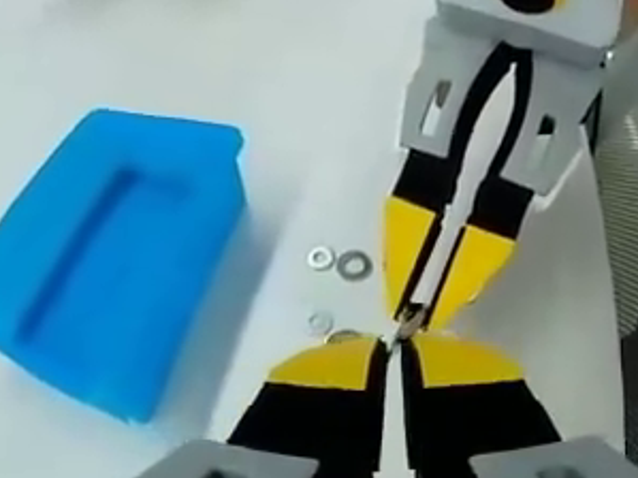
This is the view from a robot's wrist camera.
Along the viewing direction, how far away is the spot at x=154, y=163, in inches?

The z-distance from the camera to the spot at x=154, y=163 is 11.3 in.

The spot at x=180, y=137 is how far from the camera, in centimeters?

The spot at x=180, y=137 has a depth from the camera of 26.1 cm.

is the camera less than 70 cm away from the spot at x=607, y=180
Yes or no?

Yes.

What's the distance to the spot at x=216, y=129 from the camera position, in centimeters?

Along the camera's viewing axis, the spot at x=216, y=129 is 25.1 cm out.

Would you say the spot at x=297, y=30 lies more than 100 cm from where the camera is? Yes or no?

No.

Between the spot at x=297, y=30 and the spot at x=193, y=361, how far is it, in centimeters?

Measured in 3D, the distance from the spot at x=193, y=361 to the spot at x=297, y=30 is 34.3 cm.

